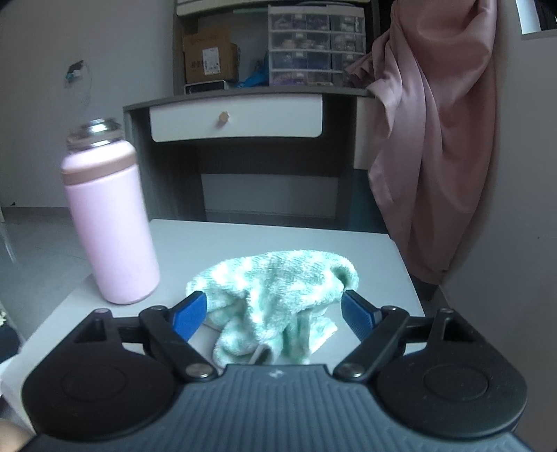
How much depth separates the spot at pixel (274, 239) from the spot at pixel (478, 241)? -> Taking the spot at pixel (274, 239) as the reference, the spot at pixel (478, 241) is farther away by 23.9 cm.
Depth difference? the spot at pixel (216, 149) vs. the spot at pixel (215, 256). -> Behind the spot at pixel (215, 256), at a greater camera distance, sits the spot at pixel (216, 149), by 101.3 cm.
Can you tell me which is farther away, the spot at pixel (318, 86) or the spot at pixel (312, 182)? -> Depth comparison of the spot at pixel (318, 86) and the spot at pixel (312, 182): the farther is the spot at pixel (312, 182).
From where this photo was taken, how far away is the spot at pixel (369, 86)? -> The spot at pixel (369, 86) has a depth from the camera of 62.3 cm.
